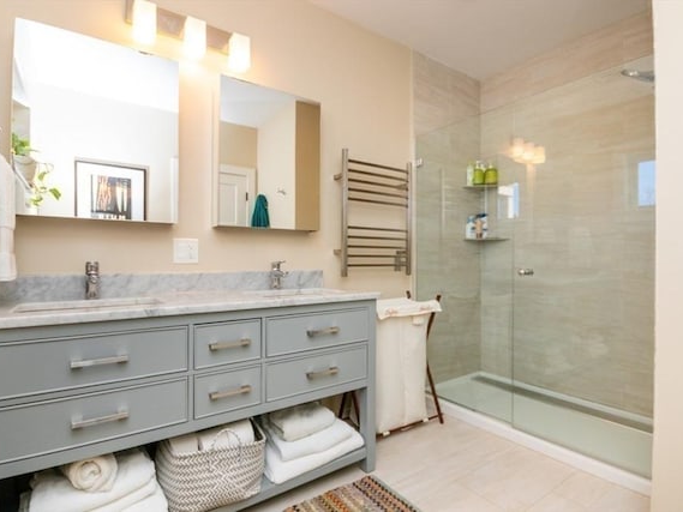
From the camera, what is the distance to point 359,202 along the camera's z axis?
239 cm

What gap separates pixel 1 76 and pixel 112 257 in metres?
0.78

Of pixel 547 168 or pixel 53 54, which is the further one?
pixel 547 168

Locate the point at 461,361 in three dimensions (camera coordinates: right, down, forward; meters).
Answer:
(0.94, 0.83, 2.98)

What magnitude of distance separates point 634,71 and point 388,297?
190 centimetres

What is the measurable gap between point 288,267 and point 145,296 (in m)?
0.74

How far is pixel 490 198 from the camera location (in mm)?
2961

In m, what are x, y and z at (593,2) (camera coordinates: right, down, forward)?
(1.48, -1.49, 2.24)

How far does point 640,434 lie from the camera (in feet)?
6.96

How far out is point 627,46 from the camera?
95.0 inches

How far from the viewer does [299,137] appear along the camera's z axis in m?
2.08

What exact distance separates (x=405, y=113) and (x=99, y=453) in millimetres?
2539

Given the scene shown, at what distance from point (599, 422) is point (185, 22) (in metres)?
3.13

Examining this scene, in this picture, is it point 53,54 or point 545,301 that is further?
point 545,301

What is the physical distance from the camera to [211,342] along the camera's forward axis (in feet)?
4.33

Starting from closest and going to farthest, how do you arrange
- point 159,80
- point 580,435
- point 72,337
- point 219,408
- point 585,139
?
1. point 72,337
2. point 219,408
3. point 159,80
4. point 580,435
5. point 585,139

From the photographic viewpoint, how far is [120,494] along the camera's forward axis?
1173 millimetres

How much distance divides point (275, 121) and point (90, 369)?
1443mm

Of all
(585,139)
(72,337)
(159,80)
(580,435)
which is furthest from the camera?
(585,139)

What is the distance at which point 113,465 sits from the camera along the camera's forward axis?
1.19 meters

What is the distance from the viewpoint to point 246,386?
4.57 ft

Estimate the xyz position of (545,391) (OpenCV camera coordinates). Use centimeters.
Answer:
(142, 95, 265)
